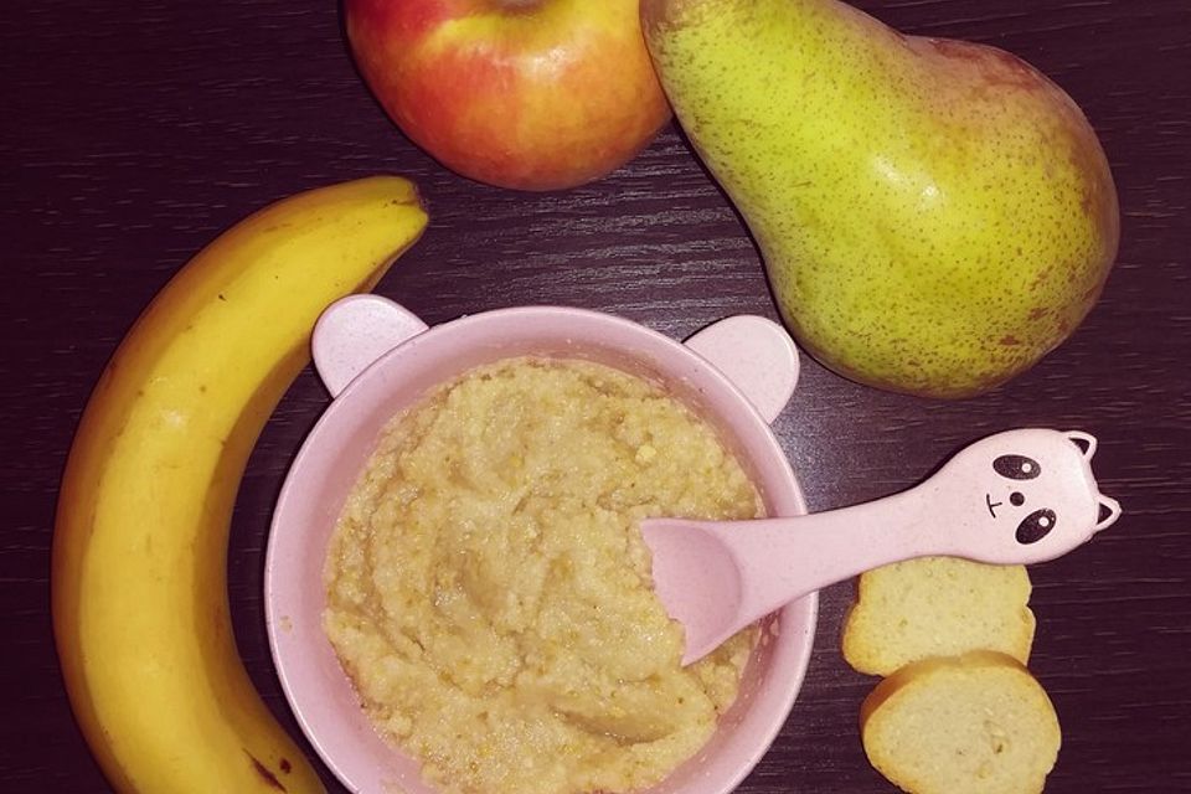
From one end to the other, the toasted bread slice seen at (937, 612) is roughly 44 mm.
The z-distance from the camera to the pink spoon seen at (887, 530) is 384 mm.
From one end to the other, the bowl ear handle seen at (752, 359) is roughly 23 mm.
